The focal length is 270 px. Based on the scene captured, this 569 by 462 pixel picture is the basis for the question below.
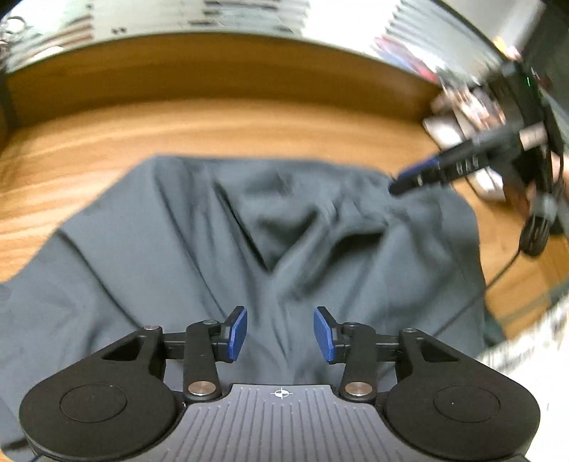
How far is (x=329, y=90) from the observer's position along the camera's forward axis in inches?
18.36

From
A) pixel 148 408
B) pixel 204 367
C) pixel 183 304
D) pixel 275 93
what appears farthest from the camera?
pixel 275 93

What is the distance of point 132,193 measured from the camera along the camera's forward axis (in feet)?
0.838

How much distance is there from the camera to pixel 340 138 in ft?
1.541

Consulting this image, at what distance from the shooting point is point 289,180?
1.003 ft

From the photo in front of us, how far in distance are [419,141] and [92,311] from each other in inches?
27.97

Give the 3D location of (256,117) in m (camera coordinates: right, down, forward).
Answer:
(-0.053, -0.226, 0.437)

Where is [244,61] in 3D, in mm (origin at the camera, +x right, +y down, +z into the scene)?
(-71, -313, 376)

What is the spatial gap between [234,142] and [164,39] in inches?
8.73

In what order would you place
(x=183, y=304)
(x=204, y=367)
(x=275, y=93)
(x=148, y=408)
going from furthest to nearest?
(x=275, y=93), (x=183, y=304), (x=204, y=367), (x=148, y=408)

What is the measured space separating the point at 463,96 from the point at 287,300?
2.007ft

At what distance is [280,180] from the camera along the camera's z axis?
30.3cm

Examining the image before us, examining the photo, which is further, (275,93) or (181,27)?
(275,93)

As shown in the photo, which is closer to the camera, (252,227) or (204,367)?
(204,367)

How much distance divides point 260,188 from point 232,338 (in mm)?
222

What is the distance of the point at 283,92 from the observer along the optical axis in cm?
45.0

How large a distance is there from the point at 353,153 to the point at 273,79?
0.665ft

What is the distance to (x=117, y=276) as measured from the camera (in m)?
0.214

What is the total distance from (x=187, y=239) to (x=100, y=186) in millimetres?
179

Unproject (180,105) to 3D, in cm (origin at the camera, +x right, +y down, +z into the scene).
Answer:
(-18.8, -24.6, 40.2)

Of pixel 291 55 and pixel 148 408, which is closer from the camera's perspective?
pixel 148 408

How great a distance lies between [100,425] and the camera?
0.118 ft

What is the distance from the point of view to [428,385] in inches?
2.16
